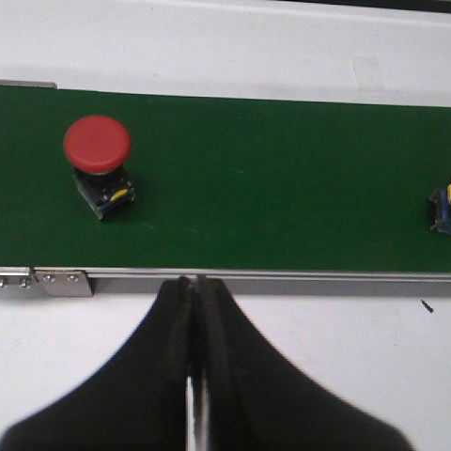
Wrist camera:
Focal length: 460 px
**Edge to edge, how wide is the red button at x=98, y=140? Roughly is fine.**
The red button at x=98, y=140: about 38 millimetres.

